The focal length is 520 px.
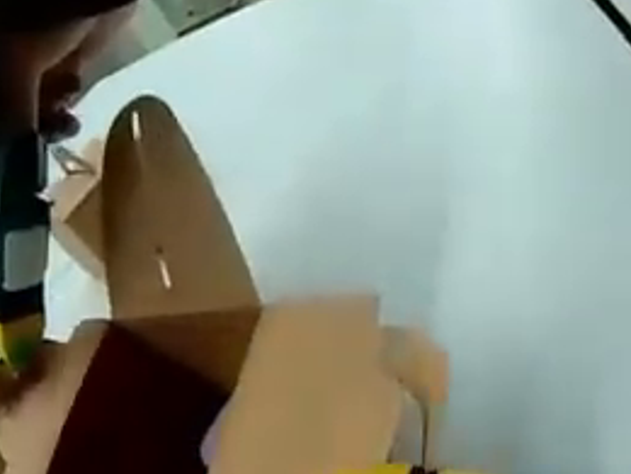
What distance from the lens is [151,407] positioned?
230mm

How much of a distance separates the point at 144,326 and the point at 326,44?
438 mm

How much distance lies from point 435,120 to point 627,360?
0.753 ft

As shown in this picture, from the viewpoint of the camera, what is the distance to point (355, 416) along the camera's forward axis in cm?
13.5

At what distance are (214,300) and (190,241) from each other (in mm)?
25

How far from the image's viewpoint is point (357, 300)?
164mm

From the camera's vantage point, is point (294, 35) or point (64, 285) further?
point (294, 35)

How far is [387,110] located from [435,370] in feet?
0.96

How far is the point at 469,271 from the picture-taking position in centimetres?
25.3

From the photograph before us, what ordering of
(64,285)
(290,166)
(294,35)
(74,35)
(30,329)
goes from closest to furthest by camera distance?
(74,35) → (30,329) → (290,166) → (64,285) → (294,35)

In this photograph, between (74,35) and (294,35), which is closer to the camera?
(74,35)

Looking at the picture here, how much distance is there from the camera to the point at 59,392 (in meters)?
0.21

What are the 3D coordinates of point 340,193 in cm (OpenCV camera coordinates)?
(1.7, -3.0, 35.2)

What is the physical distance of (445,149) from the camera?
329 millimetres

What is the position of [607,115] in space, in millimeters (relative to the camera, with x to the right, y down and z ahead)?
(180, -77, 276)

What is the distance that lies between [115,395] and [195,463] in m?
0.06

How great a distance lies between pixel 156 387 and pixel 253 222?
0.17m

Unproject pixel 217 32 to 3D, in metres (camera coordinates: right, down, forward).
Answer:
(-0.190, -0.366, 0.875)

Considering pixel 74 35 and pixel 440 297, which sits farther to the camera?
pixel 440 297

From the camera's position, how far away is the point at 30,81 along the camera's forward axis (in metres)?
0.17

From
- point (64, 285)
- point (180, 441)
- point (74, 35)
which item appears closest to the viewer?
point (74, 35)

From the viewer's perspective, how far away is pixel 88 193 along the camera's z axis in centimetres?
36.9

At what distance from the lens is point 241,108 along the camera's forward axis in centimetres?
55.0
